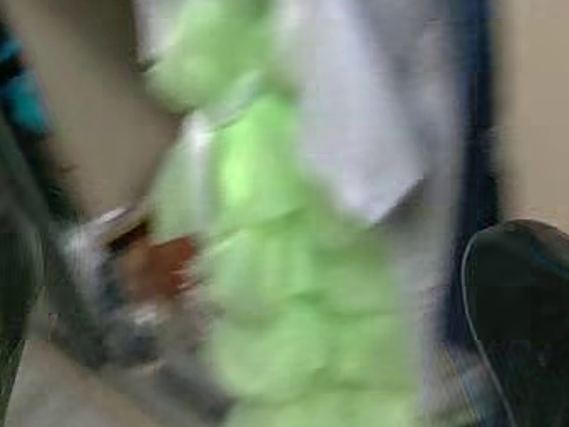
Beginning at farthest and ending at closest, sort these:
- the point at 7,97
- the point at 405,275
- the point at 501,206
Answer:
the point at 7,97
the point at 405,275
the point at 501,206

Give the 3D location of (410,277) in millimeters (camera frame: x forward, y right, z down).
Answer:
(566, 101, 51)

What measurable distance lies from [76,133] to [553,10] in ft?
2.63

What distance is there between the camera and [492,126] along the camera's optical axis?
0.33m

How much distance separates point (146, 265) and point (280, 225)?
268 millimetres

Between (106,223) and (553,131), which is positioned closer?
(553,131)

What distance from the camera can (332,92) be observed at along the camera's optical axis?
0.49 metres

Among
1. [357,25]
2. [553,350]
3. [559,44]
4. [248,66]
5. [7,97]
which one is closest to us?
[553,350]

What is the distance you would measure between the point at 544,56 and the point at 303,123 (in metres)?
0.26

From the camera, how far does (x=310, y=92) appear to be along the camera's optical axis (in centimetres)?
51.2

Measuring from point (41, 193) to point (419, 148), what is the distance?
2.064ft

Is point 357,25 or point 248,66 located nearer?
point 357,25

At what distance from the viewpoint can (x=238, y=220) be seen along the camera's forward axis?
26.23 inches

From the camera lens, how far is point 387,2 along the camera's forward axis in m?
0.48

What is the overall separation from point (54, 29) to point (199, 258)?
42.7 centimetres

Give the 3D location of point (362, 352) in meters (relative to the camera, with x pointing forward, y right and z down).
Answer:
(0.654, 0.072, 0.131)

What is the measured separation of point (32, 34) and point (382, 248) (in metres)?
0.60

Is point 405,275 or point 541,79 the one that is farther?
point 405,275

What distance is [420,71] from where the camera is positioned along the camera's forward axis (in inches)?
19.88

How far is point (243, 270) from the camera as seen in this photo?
659mm

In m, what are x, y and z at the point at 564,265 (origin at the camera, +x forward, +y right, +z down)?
(0.080, 0.031, 0.006)

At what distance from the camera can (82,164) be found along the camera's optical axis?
3.214ft

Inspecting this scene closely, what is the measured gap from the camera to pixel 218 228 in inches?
26.84
